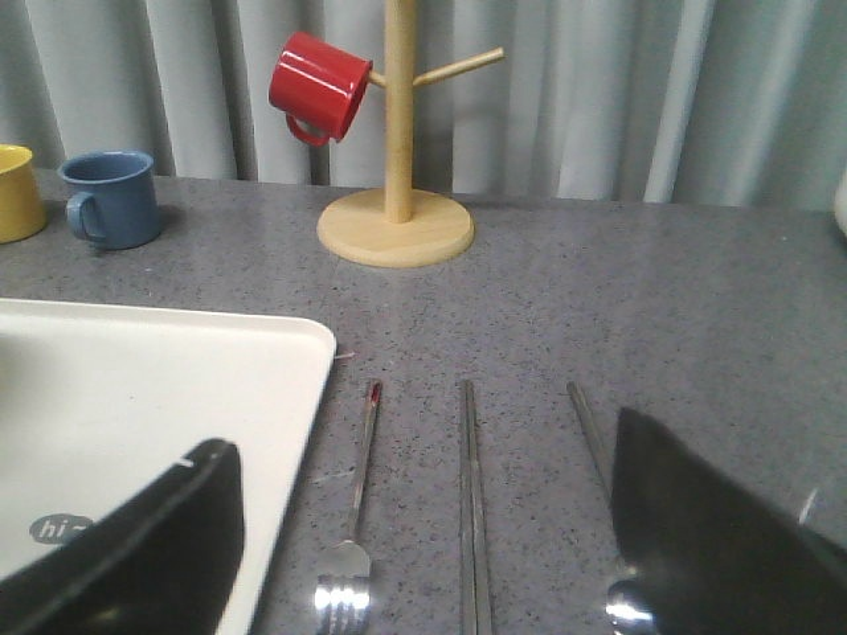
To back off from the fork seen at (x=342, y=592), should the gripper head left or right in the camera's view?
A: right
B: left
Answer:
A
If the photo were rotated 90 degrees clockwise, which would be further left: the fork seen at (x=342, y=592) or the utensil handle seen at (x=375, y=389)?
A: the utensil handle
B: the fork
Answer:
B
